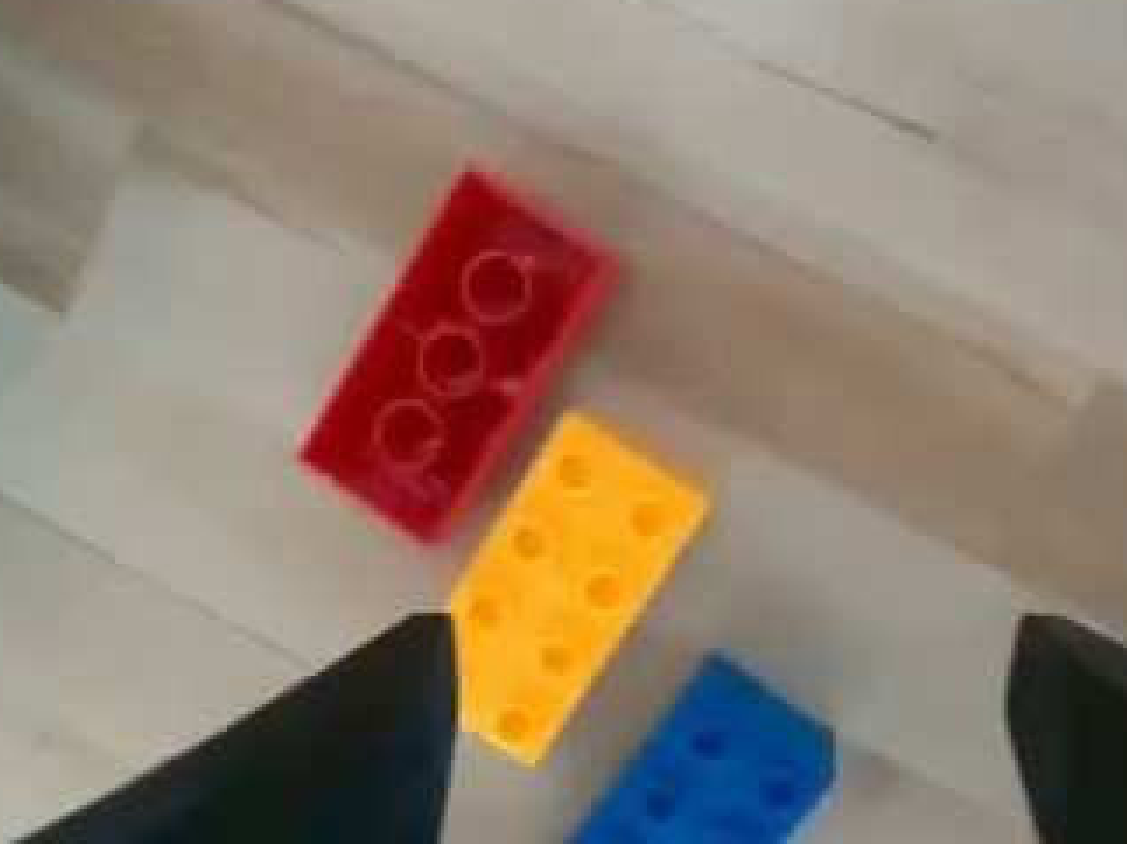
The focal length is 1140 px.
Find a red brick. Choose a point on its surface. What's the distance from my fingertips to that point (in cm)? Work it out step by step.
Where the fingertips would meet: pixel (744, 658), depth ≈ 10.9 cm
Red brick: pixel (453, 358), depth ≈ 22.1 cm
Ahead = object depth − fingertip depth = 22.1 − 10.9 = 11.2 cm
Right of the fingertips ≈ -4.6 cm
Down from the fingertips ≈ -3.9 cm
Total distance = √(ahead² + right² + down²) = √(11.2² + (-4.6)² + (-3.9)²) = 12.7 cm
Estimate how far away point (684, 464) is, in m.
0.230
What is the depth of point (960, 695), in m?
0.228
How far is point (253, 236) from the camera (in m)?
0.235
